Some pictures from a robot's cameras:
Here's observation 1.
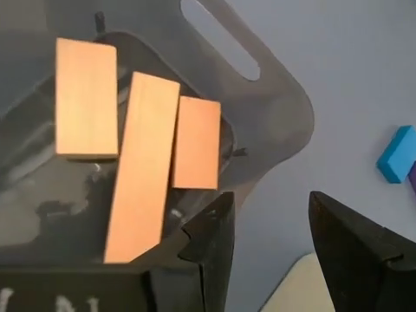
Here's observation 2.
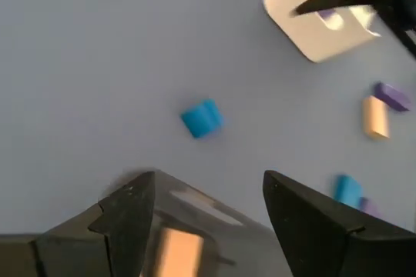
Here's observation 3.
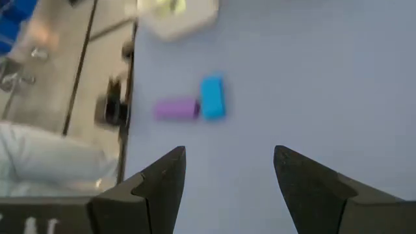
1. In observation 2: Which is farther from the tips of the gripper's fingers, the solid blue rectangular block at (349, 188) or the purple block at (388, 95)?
purple block
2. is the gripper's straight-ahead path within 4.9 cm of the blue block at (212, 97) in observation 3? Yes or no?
Yes.
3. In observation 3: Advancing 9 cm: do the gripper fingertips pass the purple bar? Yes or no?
No.
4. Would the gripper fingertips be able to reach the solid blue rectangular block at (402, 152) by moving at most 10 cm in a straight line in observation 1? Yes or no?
No.
